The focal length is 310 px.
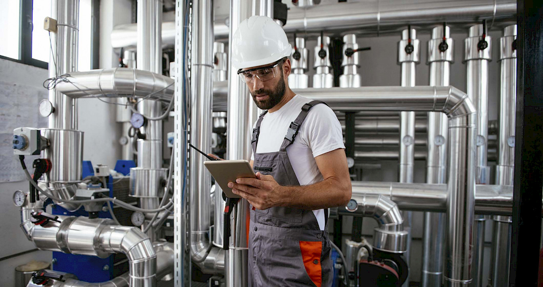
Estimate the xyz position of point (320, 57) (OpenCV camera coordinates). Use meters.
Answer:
(0.37, -0.65, 2.40)

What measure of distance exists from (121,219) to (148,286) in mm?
749

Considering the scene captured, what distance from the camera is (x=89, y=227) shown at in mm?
1604

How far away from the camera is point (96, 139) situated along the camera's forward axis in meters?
2.85

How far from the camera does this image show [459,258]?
1.68 metres

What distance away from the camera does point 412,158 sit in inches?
90.4

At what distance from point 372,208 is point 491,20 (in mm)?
1594

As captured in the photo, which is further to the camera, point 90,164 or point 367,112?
point 367,112

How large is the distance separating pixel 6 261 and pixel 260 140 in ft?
6.93

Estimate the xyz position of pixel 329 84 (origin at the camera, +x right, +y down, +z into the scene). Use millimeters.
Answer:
(437, -446, 2367)

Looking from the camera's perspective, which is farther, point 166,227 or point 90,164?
point 166,227

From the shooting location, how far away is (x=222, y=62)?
2.59 metres

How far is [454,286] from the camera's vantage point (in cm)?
168

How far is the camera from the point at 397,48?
2340 mm

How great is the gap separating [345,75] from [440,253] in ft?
4.69

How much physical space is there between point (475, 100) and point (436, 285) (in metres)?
1.29

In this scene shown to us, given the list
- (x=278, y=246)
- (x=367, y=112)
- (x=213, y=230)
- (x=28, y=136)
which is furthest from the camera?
(x=367, y=112)

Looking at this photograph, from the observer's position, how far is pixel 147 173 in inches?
82.4

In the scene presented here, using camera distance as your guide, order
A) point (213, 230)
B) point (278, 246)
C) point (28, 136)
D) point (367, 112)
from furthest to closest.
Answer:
point (367, 112)
point (213, 230)
point (28, 136)
point (278, 246)

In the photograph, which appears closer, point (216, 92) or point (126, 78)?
point (126, 78)

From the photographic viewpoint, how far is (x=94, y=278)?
1.72 meters

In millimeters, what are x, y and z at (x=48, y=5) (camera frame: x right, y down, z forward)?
(-1811, -1117, 2553)

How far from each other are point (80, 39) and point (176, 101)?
235 cm
